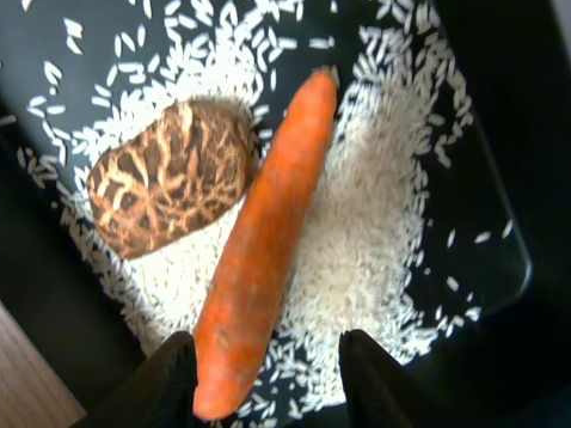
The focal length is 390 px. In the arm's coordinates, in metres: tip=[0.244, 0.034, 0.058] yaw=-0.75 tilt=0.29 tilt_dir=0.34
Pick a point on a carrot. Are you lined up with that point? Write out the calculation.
Carrot: pixel (244, 300)
Going straight down, the gripper lands at: (249, 286)
Gap right in the image: about -0.002 m
Gap up in the image: about -0.006 m
Image right, in the arm's axes = (cos(yaw), sin(yaw)) = (cos(-0.75), sin(-0.75)) = (0.732, -0.682)
Image up, in the arm's axes = (-sin(yaw), cos(yaw)) = (0.682, 0.732)
Move = gap right * image right + gap up * image up = -0.002 * (0.732, -0.682) + (-0.006) * (0.682, 0.732) = (-0.006, -0.003) m
Target = tip + move = (0.244, 0.034) + (-0.006, -0.003) = (0.238, 0.031) m
Length of the move = sqrt((-0.006)^2 + (-0.003)^2) = 0.007 m
Lined up (within 0.02 m)? 0.007 < 0.02, so yes
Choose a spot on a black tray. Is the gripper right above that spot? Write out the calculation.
Black tray: pixel (554, 285)
Going straight down, the gripper lands at: (249, 286)
Gap right in the image: about 0.134 m
Gap up in the image: about -0.010 m
Image right, in the arm's axes = (cos(yaw), sin(yaw)) = (cos(-0.75), sin(-0.75)) = (0.732, -0.682)
Image up, in the arm's axes = (-sin(yaw), cos(yaw)) = (0.682, 0.732)
Move = gap right * image right + gap up * image up = 0.134 * (0.732, -0.682) + (-0.010) * (0.682, 0.732) = (0.091, -0.099) m
Target = tip + move = (0.244, 0.034) + (0.091, -0.099) = (0.335, -0.065) m
Length of the move = sqrt(0.091^2 + (-0.099)^2) = 0.134 m
Lined up (within 0.02 m)? 0.134 >= 0.02, so no
